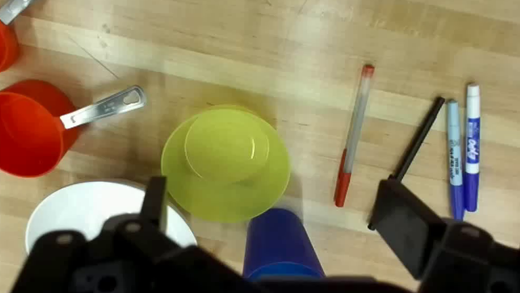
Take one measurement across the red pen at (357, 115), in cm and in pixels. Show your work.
Physical span ≈ 15.3 cm
Edge pixels: (337, 207), (369, 64)
Apparent span = √((369 − 337)² + (207 − 64)²) = 147 px
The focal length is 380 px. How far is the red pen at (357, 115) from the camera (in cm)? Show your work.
Depth = focal length × physical span ÷ apparent span = 380 × 15.3 ÷ 147 = 39.6 cm
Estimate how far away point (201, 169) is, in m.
0.41
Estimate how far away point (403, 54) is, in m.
0.34
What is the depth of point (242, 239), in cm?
45.2
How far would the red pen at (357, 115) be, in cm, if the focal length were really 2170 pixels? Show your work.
Depth = focal length × physical span ÷ apparent span = 2170 × 15.3 ÷ 147 = 225.9 cm
